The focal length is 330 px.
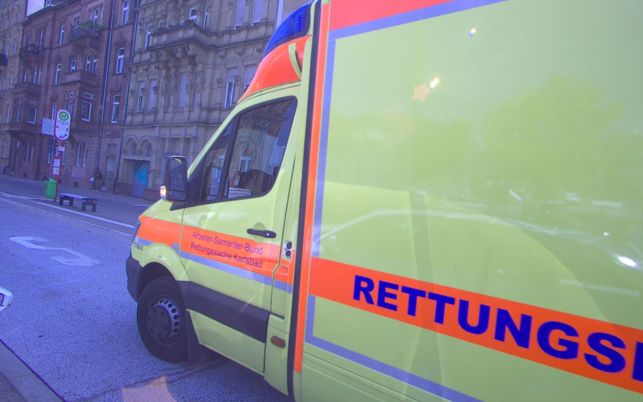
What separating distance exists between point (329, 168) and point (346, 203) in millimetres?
216

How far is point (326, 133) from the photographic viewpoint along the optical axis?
1.65m

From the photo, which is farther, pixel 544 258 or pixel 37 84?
pixel 37 84

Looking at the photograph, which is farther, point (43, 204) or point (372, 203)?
point (43, 204)

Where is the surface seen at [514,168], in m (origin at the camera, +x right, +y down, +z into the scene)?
(0.64, -0.14, 1.11)

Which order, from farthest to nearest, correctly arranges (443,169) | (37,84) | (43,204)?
(37,84) > (43,204) > (443,169)

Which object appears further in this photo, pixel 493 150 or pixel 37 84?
pixel 37 84

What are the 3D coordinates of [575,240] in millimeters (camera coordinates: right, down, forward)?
(800, 92, 1049)

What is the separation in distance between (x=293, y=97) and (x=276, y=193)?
58 cm

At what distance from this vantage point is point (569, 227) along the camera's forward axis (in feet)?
3.48

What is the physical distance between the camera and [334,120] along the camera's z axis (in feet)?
5.81

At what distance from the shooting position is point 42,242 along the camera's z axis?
654 cm

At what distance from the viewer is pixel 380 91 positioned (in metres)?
1.41

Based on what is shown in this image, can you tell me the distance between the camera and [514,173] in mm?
1133

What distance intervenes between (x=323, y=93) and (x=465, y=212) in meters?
0.97

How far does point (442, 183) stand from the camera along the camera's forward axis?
4.08 ft

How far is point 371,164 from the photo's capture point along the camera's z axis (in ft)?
4.63

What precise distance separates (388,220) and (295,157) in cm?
74

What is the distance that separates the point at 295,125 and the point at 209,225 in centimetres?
97

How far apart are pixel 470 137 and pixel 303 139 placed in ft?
3.21

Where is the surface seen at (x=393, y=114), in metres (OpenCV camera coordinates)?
(0.35, -0.46, 1.64)

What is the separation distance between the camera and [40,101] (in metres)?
31.5

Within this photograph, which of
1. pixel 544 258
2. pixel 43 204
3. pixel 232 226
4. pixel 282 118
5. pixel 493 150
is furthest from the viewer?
pixel 43 204
